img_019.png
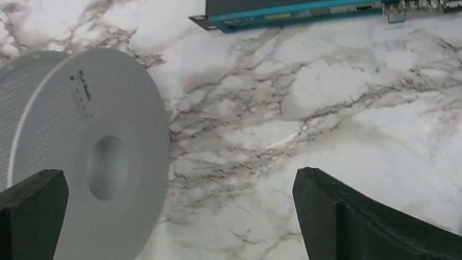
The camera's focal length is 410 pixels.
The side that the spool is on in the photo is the left.
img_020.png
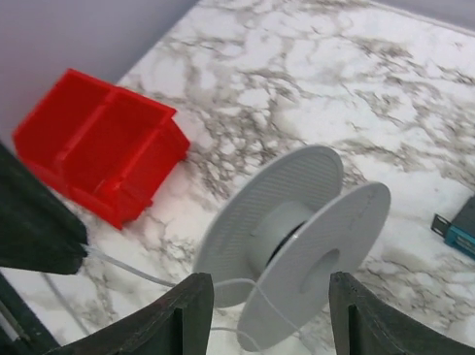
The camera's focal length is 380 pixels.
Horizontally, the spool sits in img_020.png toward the right.
